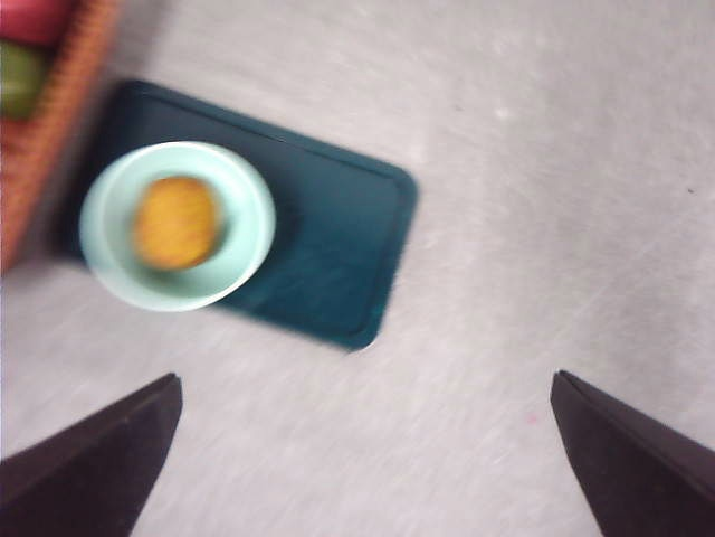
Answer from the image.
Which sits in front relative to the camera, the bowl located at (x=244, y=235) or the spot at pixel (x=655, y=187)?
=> Measured from the camera, the closer of the bowl located at (x=244, y=235) and the spot at pixel (x=655, y=187) is the bowl located at (x=244, y=235).
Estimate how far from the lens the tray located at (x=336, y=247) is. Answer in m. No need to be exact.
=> The camera sees the tray located at (x=336, y=247) at a depth of 0.41 m.
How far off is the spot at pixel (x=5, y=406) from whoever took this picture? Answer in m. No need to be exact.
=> The spot at pixel (x=5, y=406) sits 0.37 m from the camera.
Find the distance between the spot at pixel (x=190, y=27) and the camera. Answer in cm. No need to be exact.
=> The spot at pixel (x=190, y=27) is at a depth of 43 cm.
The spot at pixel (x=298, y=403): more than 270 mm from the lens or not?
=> Yes
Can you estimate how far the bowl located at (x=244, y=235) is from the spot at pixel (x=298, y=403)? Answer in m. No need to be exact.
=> The segment joining the spot at pixel (x=298, y=403) and the bowl located at (x=244, y=235) has a length of 0.14 m.
